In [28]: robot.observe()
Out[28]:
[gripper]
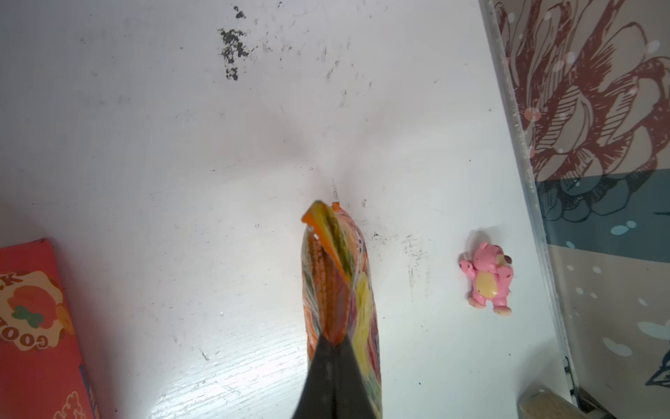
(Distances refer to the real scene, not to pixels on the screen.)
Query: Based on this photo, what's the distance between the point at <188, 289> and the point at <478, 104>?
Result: approx. 0.354 meters
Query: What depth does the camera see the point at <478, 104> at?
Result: approx. 0.270 meters
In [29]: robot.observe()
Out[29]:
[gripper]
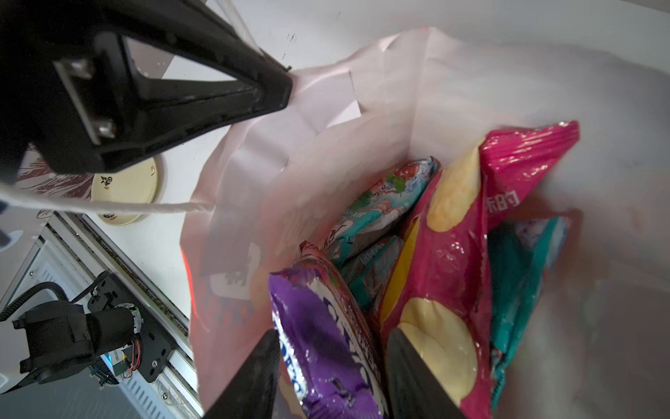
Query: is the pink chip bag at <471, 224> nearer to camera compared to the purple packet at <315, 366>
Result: no
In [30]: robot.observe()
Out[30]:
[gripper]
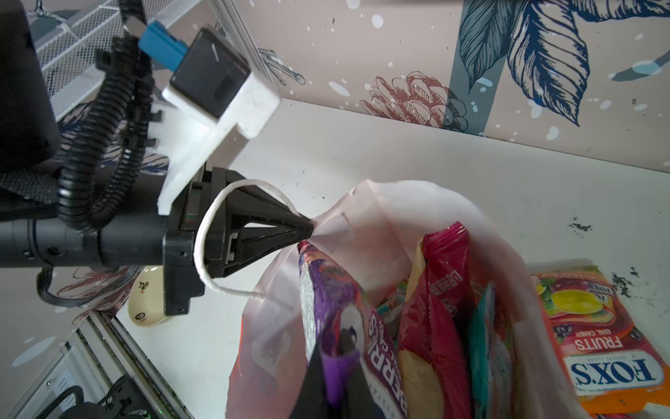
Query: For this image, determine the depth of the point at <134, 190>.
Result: approx. 0.135 meters
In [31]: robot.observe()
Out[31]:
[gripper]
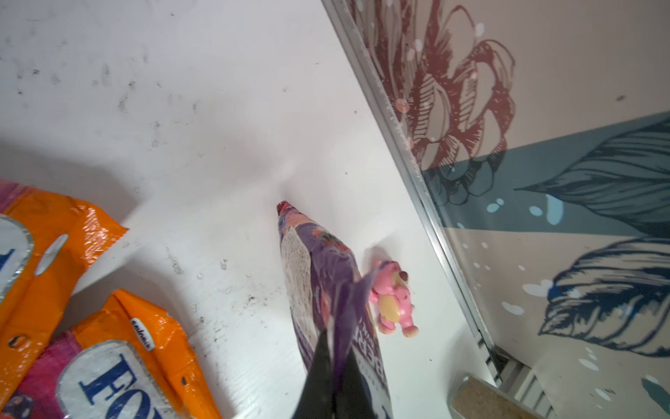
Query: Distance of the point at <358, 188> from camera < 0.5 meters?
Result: yes
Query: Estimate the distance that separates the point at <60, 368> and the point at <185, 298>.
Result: approx. 0.062 meters
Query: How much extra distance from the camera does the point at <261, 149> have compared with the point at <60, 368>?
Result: approx. 0.077 meters
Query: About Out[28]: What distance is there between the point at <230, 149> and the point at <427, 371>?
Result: approx. 0.299 meters
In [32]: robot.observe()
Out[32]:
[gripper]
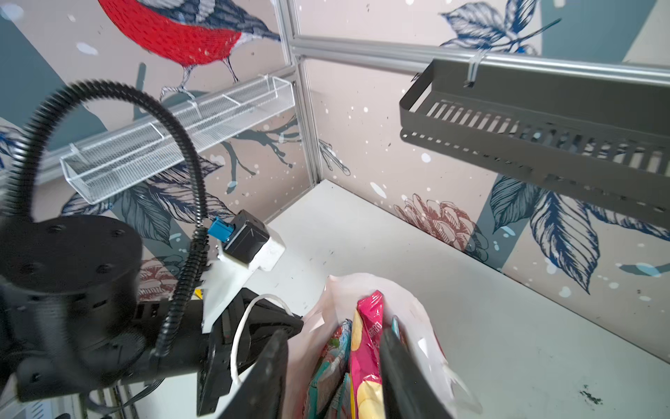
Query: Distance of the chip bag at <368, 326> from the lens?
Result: approx. 0.317 meters
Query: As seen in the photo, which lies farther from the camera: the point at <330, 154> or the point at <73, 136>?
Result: the point at <330, 154>
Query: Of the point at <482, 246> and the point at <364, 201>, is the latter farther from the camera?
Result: yes
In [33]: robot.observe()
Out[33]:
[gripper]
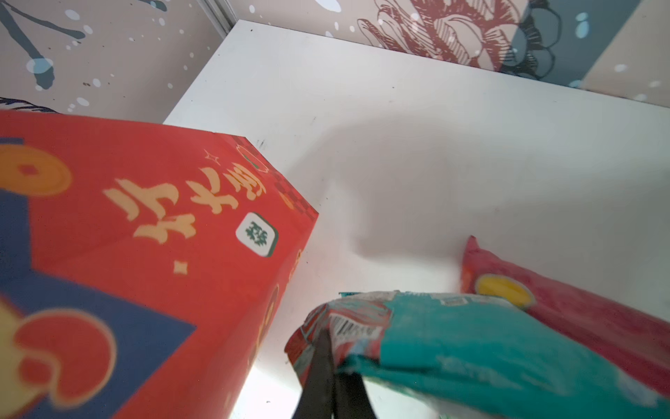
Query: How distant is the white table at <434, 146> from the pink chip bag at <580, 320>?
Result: approx. 0.207 meters
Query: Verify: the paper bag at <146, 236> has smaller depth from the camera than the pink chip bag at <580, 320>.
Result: yes
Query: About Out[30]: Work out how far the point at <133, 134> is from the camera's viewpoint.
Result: approx. 0.127 meters
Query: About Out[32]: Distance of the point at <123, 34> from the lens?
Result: approx. 0.420 meters
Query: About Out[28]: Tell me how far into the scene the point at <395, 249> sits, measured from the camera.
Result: approx. 0.251 meters
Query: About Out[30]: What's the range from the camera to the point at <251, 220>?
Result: approx. 0.166 meters
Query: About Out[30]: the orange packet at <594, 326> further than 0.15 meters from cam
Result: yes
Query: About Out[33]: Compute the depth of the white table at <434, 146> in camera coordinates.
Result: approx. 0.298 meters
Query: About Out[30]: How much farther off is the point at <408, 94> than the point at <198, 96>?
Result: approx. 0.434 meters
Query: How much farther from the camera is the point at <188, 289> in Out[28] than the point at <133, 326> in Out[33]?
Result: 0.137 meters
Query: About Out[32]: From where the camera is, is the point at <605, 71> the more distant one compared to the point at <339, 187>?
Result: no
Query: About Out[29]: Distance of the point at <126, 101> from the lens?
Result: approx. 0.084 meters
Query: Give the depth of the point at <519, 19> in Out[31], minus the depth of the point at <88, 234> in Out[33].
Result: 0.087 meters
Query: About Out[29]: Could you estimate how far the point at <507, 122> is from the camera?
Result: approx. 0.121 meters
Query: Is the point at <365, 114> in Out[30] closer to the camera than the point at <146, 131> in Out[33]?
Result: no
